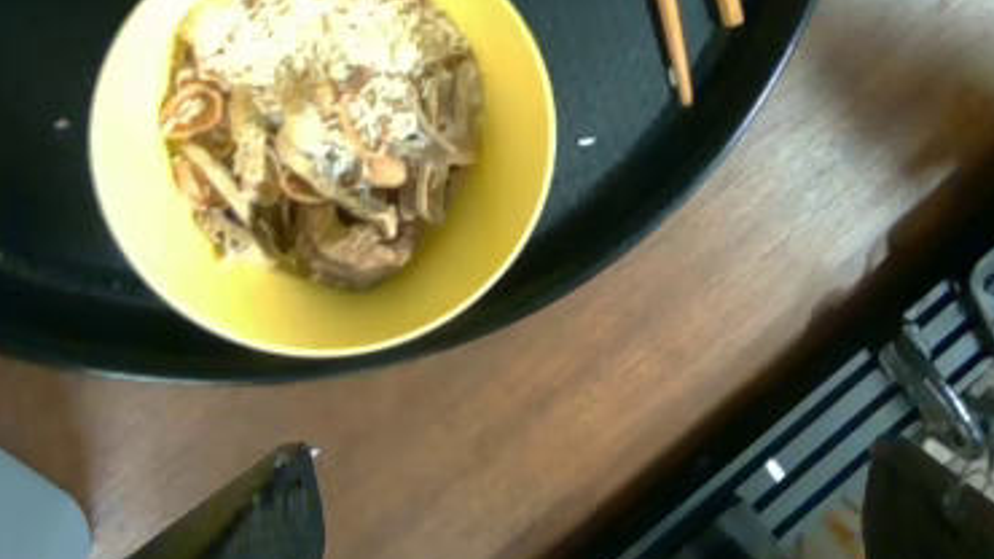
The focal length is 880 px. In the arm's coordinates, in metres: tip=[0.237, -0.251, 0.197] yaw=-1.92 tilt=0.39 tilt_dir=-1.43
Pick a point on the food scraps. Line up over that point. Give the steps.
Food scraps: at (321, 98)
Going straight down, the gripper lands at: (388, 132)
Error right in the picture ≈ -0.019 m
Error up in the picture ≈ 0.010 m
Picture right, in the arm's axes = (cos(yaw), sin(yaw)) = (cos(-1.92), sin(-1.92)) = (-0.342, -0.940)
Picture up, in the arm's axes = (-sin(yaw), cos(yaw)) = (0.940, -0.342)
Move = error right × picture right + error up × picture up = -0.019 × (-0.342, -0.940) + 0.010 × (0.940, -0.342) = (0.016, 0.014) m
Goal = tip + move = (0.237, -0.251) + (0.016, 0.014) = (0.253, -0.237) m
Distance to move = √(0.016² + 0.014²) = 0.021 m
Lined up already (within 0.02 m)? 0.021 ≥ 0.02, so no
